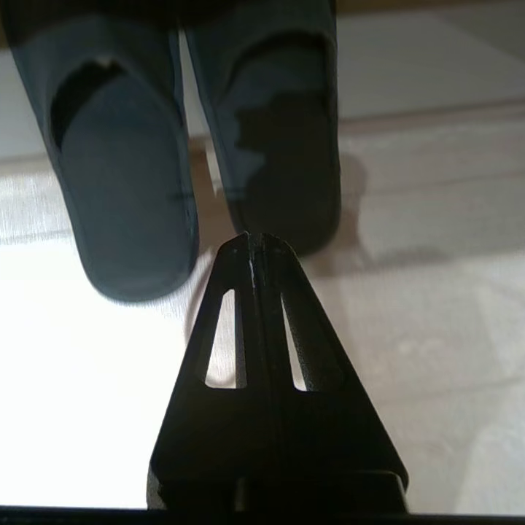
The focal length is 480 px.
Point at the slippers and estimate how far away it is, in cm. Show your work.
Location: (123, 183)
Endpoints: (48, 154), (187, 139)
Size in the image = sqrt((187 - 48)^2 + (154 - 139)^2) = 140 px
True size: about 9.7 cm
Distance = focal length * true size / size in the image = 480 * 9.7 / 140 = 33.3 cm
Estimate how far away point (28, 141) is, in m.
0.341
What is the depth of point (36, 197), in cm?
42.0
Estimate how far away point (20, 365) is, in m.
0.427
